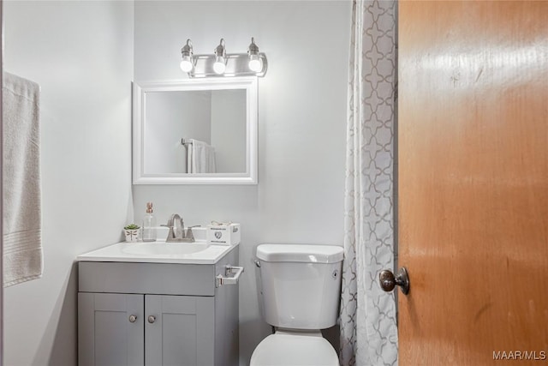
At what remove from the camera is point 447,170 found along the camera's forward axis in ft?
1.80

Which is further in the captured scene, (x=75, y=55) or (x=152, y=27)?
(x=152, y=27)

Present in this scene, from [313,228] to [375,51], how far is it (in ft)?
3.20

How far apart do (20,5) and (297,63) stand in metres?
1.28

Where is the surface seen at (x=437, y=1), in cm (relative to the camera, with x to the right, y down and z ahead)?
(29, -32, 59)

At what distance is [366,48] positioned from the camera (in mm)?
1447

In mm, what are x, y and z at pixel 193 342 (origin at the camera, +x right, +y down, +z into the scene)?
(-343, 681, 1450)

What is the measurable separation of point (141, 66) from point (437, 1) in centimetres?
185

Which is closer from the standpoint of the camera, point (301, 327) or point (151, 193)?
point (301, 327)

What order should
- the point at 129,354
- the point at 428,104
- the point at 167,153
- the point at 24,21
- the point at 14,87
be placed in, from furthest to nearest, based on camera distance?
1. the point at 167,153
2. the point at 129,354
3. the point at 24,21
4. the point at 14,87
5. the point at 428,104

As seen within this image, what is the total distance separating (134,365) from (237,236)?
0.76 m

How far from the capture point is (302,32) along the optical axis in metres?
1.95

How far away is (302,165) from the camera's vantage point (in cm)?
194

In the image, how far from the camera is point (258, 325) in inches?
77.6

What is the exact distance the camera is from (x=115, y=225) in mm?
1835

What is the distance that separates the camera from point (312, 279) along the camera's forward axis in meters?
1.69

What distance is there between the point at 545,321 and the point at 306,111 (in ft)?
5.57

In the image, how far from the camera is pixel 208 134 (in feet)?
6.51

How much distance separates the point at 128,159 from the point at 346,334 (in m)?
1.53

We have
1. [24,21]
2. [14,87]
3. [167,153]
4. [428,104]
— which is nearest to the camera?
[428,104]

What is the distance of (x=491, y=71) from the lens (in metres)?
0.42

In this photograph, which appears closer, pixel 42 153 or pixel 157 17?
pixel 42 153

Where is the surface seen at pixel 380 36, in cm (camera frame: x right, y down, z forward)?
(45, -62, 144)
